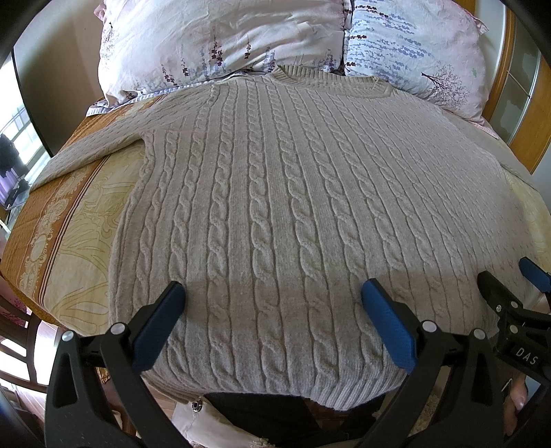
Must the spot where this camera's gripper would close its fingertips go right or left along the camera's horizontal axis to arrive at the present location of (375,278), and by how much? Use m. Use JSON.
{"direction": "right", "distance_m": 0.056}

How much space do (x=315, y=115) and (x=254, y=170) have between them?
0.391ft

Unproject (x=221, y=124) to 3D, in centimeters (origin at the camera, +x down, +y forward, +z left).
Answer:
(-10.9, 20.8, 5.7)

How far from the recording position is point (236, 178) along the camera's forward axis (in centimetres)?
15.8

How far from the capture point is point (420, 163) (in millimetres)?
177

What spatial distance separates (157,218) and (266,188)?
0.082 m

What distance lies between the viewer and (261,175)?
0.526 ft

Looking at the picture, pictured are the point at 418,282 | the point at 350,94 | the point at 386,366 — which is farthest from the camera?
the point at 350,94

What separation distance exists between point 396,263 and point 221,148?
16.9cm

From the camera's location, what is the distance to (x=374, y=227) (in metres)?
0.133

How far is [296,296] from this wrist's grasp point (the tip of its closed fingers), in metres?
0.025

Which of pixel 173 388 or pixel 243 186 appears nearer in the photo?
pixel 173 388

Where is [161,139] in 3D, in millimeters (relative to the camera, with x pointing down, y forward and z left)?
(-91, 189, 120)

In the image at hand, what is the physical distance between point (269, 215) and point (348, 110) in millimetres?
196

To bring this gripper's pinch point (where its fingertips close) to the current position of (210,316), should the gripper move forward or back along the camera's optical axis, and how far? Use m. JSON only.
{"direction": "back", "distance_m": 0.027}

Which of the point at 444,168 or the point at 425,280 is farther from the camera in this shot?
the point at 444,168

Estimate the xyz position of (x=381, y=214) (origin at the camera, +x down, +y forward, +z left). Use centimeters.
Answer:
(-0.7, 13.8, -7.6)

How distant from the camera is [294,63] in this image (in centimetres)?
29.5

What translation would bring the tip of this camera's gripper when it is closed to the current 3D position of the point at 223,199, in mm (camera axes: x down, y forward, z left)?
(-52, 14, 36)

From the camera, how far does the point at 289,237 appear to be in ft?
0.422

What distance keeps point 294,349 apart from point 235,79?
0.375 metres

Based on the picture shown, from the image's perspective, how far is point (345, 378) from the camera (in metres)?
0.084

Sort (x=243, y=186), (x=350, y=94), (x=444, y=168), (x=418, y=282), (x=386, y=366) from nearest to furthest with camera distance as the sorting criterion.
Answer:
(x=386, y=366), (x=418, y=282), (x=243, y=186), (x=444, y=168), (x=350, y=94)

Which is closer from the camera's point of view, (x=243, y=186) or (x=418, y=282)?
(x=418, y=282)

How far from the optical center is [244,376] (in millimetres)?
87

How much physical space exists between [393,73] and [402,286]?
387 millimetres

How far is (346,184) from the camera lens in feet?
0.507
